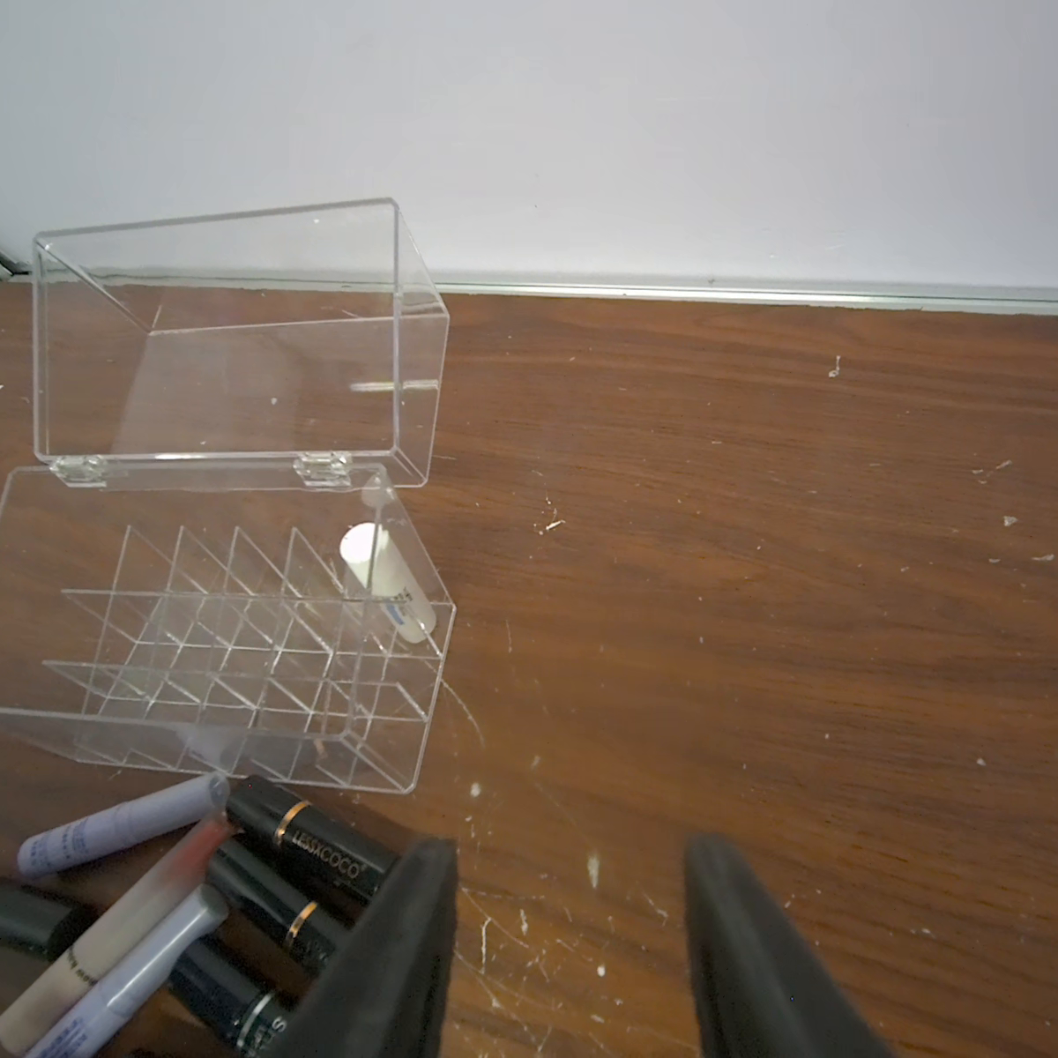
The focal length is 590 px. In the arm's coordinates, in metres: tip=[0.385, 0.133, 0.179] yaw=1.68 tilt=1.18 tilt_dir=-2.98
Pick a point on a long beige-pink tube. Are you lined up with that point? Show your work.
Long beige-pink tube: pixel (171, 879)
Spot straight below the gripper: (602, 981)
Gap right in the picture ≈ -0.175 m
Gap up in the picture ≈ 0.031 m
Picture right, in the arm's axes = (cos(yaw), sin(yaw)) = (cos(1.68), sin(1.68)) = (-0.109, 0.994)
Picture up, in the arm's axes = (-sin(yaw), cos(yaw)) = (-0.994, -0.109)
Move = gap right × picture right + gap up × picture up = -0.175 × (-0.109, 0.994) + 0.031 × (-0.994, -0.109) = (-0.012, -0.177) m
Target = tip + move = (0.385, 0.133) + (-0.012, -0.177) = (0.373, -0.044) m
Length of the move = √((-0.012)² + (-0.177)²) = 0.177 m
Lined up (within 0.02 m)? 0.177 ≥ 0.02, so no
